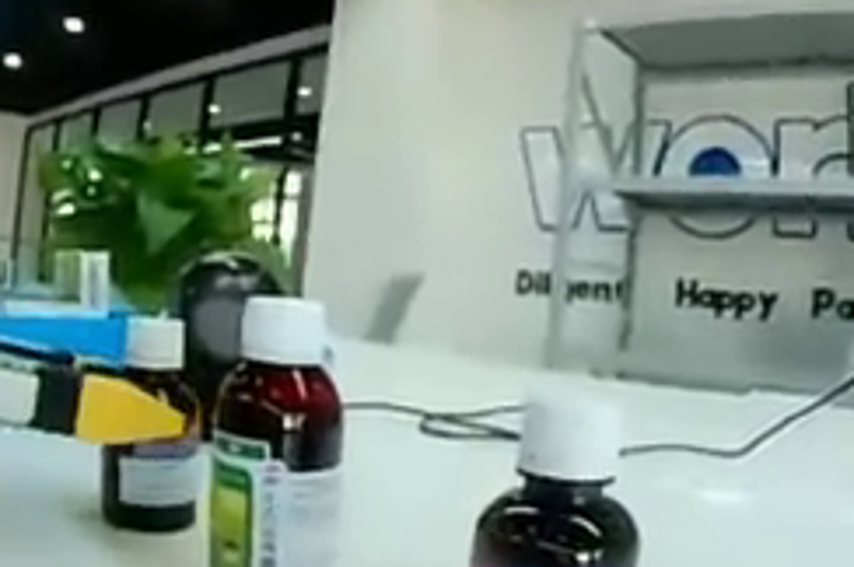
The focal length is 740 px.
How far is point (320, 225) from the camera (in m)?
3.776
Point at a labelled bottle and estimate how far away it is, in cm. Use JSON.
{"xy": [155, 477], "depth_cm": 31.0}
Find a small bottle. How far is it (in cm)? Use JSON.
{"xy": [278, 421], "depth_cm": 24.6}
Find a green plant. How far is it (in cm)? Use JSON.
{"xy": [155, 204], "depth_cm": 82.8}
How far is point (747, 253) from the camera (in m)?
2.536
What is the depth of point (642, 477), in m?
0.498
